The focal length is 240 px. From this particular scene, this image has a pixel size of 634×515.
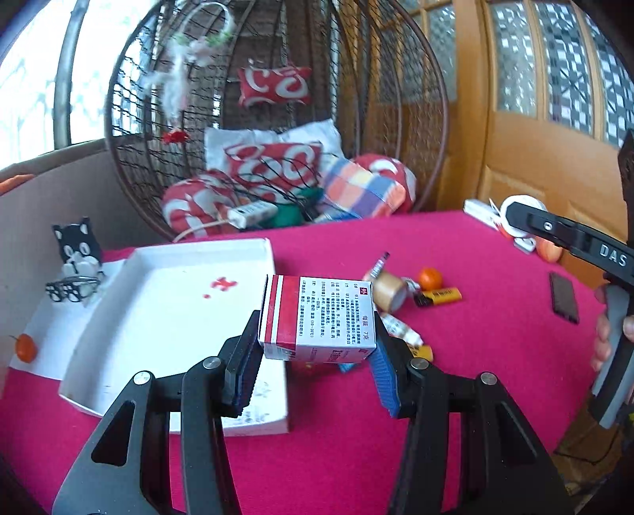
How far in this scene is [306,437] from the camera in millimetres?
174

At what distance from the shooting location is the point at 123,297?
0.973 feet

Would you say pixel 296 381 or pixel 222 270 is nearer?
pixel 296 381

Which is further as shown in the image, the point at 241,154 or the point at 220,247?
the point at 241,154

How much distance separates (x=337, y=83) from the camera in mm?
830

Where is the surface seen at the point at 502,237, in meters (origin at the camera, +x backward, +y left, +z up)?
(-0.523, -0.520, 0.061)

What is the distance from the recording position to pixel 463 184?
2.237 ft

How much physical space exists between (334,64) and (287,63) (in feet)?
0.68

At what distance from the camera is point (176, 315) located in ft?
0.95

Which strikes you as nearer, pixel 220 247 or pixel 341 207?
pixel 220 247

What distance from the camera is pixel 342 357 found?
0.10 m

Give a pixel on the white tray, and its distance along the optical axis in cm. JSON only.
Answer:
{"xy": [174, 317], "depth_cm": 28.6}

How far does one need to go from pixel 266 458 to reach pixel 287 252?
0.35m

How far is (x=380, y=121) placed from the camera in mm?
854

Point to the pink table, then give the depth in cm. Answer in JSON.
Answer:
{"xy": [476, 357], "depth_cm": 23.7}

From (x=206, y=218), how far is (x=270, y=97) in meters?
0.56

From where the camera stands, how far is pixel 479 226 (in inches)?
22.66

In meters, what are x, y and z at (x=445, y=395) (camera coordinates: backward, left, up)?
(-0.058, -0.040, -0.042)

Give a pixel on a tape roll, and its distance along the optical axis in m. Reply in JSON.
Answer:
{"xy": [390, 291], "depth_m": 0.289}

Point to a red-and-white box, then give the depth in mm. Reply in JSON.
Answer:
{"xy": [317, 319], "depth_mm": 99}

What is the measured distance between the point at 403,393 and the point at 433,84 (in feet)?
2.84
